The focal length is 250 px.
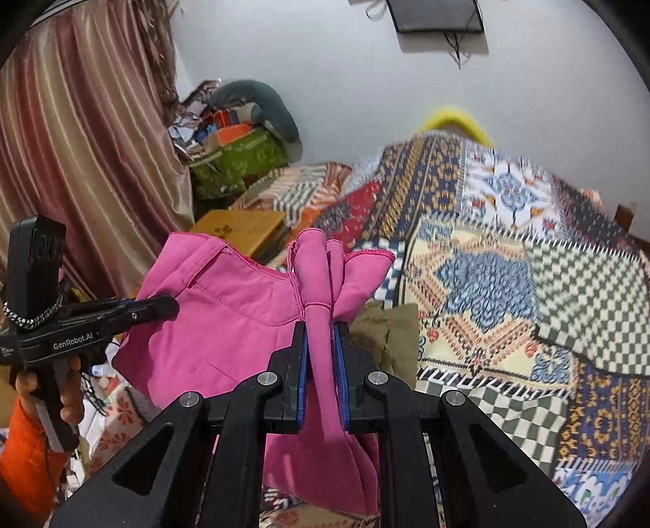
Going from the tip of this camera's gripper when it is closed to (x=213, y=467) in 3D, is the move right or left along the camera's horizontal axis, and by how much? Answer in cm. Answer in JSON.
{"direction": "left", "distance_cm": 2.5}

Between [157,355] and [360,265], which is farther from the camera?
[157,355]

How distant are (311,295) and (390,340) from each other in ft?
0.542

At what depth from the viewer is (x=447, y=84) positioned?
0.795 m

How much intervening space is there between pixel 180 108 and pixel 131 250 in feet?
3.369

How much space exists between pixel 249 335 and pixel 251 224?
51.6 cm

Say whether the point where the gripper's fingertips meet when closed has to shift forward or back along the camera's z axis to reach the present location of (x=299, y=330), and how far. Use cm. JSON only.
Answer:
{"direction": "back", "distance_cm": 2.1}

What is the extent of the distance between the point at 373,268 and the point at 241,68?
1677mm

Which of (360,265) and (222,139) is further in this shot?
(222,139)

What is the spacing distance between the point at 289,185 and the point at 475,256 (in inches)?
26.56

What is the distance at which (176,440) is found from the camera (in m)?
0.047

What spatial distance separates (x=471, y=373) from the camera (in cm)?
18.6

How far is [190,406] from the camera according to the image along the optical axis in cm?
6.1

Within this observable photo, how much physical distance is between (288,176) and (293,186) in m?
0.098

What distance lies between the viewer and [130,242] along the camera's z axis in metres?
1.137

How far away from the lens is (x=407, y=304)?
27.5cm

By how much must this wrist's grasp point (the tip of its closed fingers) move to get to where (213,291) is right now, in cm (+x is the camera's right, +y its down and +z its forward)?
(-9.0, -1.8, 7.4)

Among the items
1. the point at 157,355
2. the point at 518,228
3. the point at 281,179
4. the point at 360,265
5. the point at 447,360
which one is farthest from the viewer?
the point at 281,179

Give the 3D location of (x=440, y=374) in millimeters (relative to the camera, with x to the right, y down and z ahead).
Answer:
(116, 99, 202)

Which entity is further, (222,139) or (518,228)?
(222,139)

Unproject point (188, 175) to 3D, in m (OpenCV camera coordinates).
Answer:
(-0.802, -0.585, 1.335)

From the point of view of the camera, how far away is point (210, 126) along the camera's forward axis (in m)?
1.214

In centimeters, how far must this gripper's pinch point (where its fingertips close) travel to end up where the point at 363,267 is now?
4.4

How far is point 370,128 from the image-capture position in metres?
1.159

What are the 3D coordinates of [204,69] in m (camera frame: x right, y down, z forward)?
(-0.795, -1.400, 1.205)

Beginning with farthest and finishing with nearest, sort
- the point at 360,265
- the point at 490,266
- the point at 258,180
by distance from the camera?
the point at 258,180
the point at 490,266
the point at 360,265

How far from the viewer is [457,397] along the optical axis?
0.204 ft
